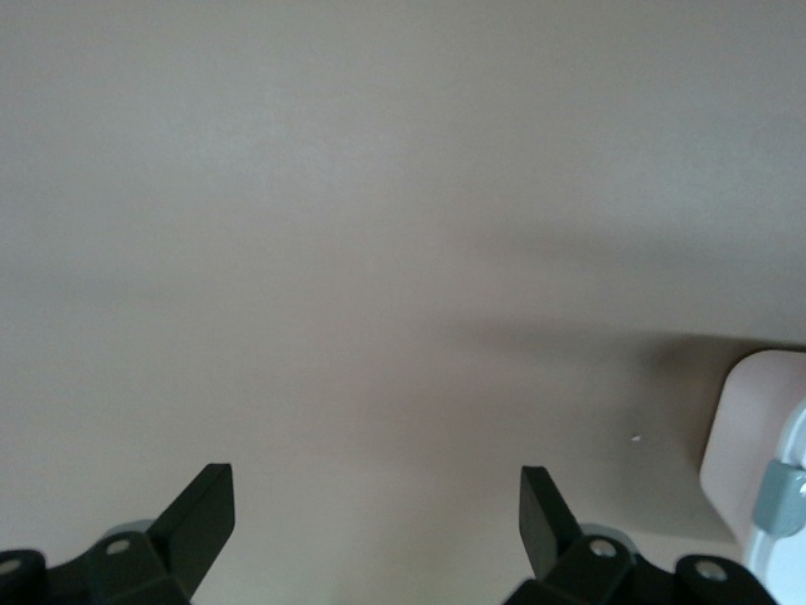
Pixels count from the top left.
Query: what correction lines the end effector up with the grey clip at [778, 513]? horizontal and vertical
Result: 32.2 cm right and 13.1 cm down in the end effector's frame.
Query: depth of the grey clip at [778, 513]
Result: I'd say 40.6 cm.
